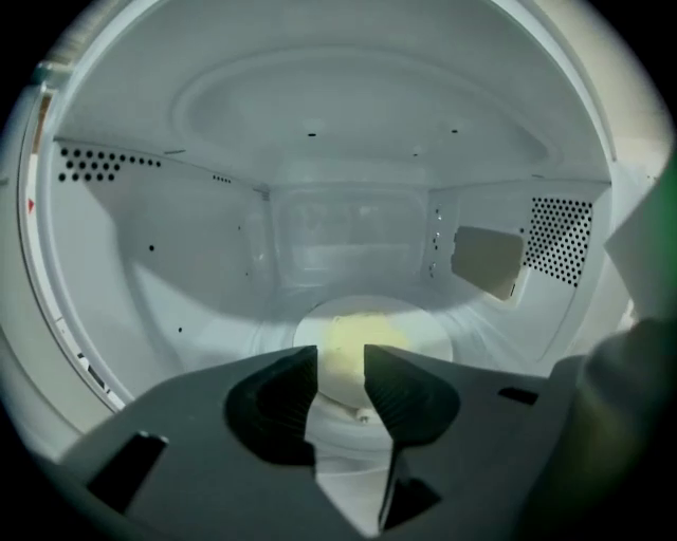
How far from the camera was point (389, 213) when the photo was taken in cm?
30.4

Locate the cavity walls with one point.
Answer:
(160, 263)

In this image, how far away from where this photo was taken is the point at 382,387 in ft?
0.248

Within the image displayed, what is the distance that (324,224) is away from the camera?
0.979 feet

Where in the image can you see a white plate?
(427, 336)
